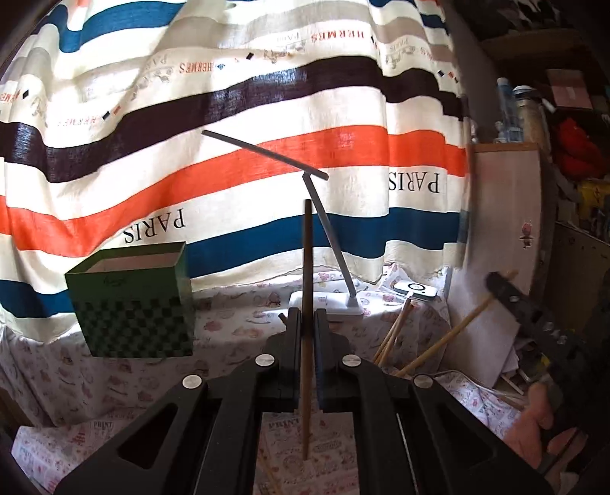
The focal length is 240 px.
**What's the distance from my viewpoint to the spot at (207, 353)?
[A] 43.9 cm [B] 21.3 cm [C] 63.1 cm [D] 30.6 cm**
D

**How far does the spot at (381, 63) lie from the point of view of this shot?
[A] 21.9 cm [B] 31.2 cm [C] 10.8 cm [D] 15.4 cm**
B

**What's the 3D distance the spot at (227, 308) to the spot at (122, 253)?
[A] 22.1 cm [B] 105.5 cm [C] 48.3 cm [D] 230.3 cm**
A

